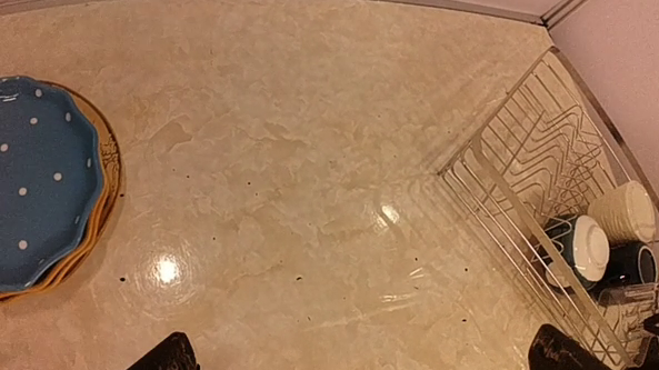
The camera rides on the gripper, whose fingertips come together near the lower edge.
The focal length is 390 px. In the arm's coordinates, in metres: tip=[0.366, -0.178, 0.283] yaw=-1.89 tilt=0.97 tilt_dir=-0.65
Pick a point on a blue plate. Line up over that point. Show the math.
Blue plate: at (50, 170)
Spot straight below the gripper: (233, 336)
Error right in the picture ≈ -0.173 m
Error up in the picture ≈ 0.108 m
Picture right, in the arm's axes = (cos(yaw), sin(yaw)) = (cos(-1.89), sin(-1.89)) = (-0.314, -0.949)
Picture up, in the arm's axes = (-sin(yaw), cos(yaw)) = (0.949, -0.314)
Move = error right × picture right + error up × picture up = -0.173 × (-0.314, -0.949) + 0.108 × (0.949, -0.314) = (0.157, 0.130) m
New position = tip + move = (0.366, -0.178) + (0.157, 0.130) = (0.523, -0.048) m
Length of the move = √(0.157² + 0.130²) = 0.204 m
Lined up already (within 0.02 m)? 0.204 ≥ 0.02, so no
